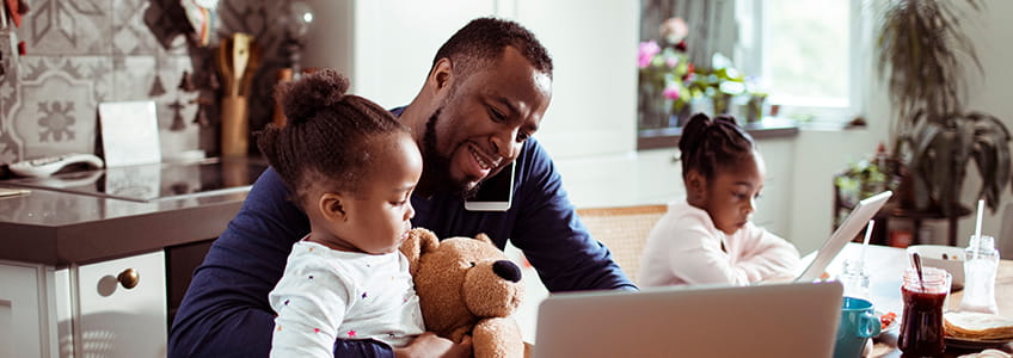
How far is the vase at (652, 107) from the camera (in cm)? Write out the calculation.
Edges: (654, 89), (654, 129)
Physical size ≈ 16.2 cm
Apparent size = 129 - 89 = 40 px
Focal length ≈ 1030 px
Distance = focal length × physical size / apparent size = 1030 × 16.2 / 40 = 417.1 cm
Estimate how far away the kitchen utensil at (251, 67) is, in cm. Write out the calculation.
Edges: (256, 41), (244, 96)
Physical size ≈ 15.8 cm
Apparent size = √((256 - 244)² + (96 - 41)²) = 56 px
Distance = focal length × physical size / apparent size = 1030 × 15.8 / 56 = 290.6 cm
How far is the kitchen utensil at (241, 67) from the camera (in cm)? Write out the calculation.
Edges: (242, 33), (239, 95)
Physical size ≈ 17.2 cm
Apparent size = √((242 - 239)² + (95 - 33)²) = 62 px
Distance = focal length × physical size / apparent size = 1030 × 17.2 / 62 = 285.7 cm
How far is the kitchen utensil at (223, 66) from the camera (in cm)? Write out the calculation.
Edges: (224, 37), (225, 96)
Physical size ≈ 16.2 cm
Apparent size = √((225 - 224)² + (96 - 37)²) = 59 px
Distance = focal length × physical size / apparent size = 1030 × 16.2 / 59 = 282.8 cm
